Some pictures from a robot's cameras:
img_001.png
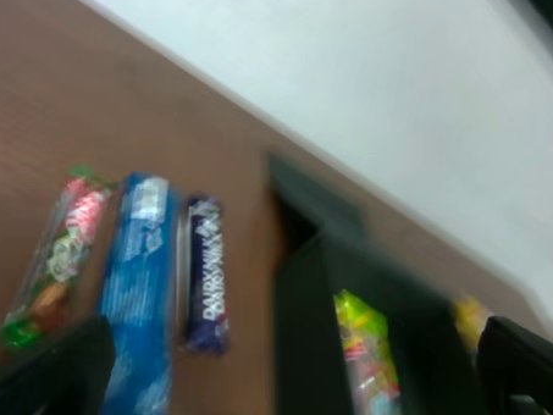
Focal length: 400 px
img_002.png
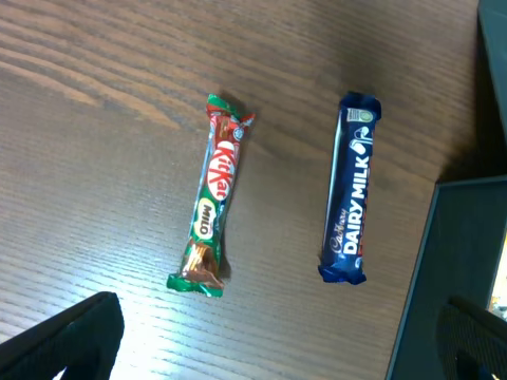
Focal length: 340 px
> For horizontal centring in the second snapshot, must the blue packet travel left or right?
left
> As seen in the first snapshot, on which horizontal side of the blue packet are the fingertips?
right
